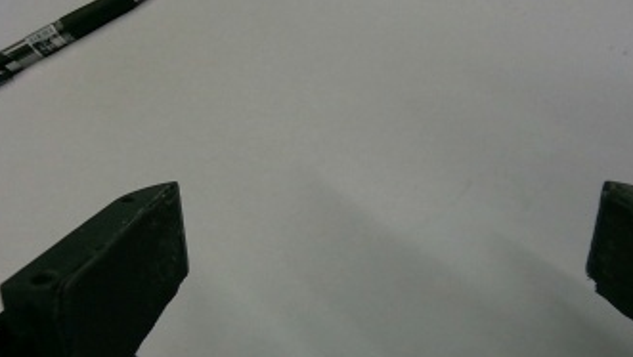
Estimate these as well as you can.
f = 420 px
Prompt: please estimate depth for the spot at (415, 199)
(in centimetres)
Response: Approx. 13.6 cm

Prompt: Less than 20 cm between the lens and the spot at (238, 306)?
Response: Yep

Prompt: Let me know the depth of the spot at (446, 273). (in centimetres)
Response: Approx. 12.2 cm

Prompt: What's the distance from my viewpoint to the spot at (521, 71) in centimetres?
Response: Approx. 15.1 cm

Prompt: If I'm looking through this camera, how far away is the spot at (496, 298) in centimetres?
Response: Approx. 11.4 cm

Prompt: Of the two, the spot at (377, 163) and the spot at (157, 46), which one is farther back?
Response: The spot at (157, 46)

